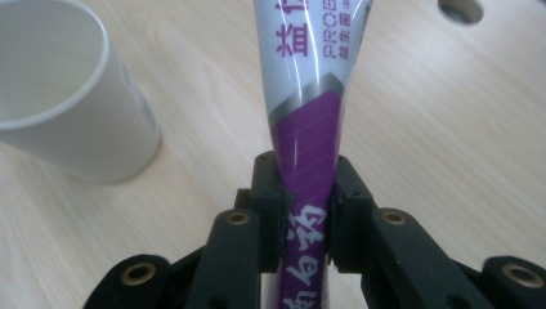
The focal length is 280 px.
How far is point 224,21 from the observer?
0.877 feet

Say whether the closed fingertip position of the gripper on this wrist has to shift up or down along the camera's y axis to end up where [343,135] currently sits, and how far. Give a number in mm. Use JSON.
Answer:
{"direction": "up", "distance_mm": 22}

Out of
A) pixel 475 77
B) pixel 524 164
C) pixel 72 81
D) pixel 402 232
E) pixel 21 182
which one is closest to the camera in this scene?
pixel 402 232

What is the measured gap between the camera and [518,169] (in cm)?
23.0

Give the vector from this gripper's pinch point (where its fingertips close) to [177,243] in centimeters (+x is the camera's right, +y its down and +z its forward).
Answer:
(-7.5, 5.5, 8.0)

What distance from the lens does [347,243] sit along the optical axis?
0.249ft

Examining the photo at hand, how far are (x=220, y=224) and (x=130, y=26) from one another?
0.26 meters

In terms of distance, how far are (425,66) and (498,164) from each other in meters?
0.11

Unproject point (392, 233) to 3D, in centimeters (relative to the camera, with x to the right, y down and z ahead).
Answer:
(2.7, 1.8, 6.3)

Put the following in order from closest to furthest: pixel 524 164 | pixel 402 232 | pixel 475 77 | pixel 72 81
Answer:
1. pixel 402 232
2. pixel 72 81
3. pixel 524 164
4. pixel 475 77

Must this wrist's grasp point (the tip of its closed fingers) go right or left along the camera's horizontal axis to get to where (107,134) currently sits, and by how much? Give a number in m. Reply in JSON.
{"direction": "left", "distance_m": 0.097}

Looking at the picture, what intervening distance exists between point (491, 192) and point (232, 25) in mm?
266

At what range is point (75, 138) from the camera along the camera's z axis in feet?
0.44

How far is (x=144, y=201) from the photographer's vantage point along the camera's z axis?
7.93 inches

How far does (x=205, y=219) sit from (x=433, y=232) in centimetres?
16.8

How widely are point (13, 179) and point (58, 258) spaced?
0.07 m

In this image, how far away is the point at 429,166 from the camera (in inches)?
8.89

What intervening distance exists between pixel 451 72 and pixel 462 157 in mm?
87

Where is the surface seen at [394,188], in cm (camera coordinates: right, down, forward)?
(9.5, 2.7, 21.7)

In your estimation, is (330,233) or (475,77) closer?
(330,233)

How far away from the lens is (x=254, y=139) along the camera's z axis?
225 mm

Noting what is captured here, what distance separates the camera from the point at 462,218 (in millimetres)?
212

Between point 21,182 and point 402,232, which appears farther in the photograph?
point 21,182

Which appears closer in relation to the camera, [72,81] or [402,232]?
[402,232]

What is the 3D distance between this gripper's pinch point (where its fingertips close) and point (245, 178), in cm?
10.5

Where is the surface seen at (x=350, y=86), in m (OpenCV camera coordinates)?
(0.070, -0.060, 0.249)

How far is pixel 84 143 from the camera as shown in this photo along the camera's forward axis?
141 millimetres
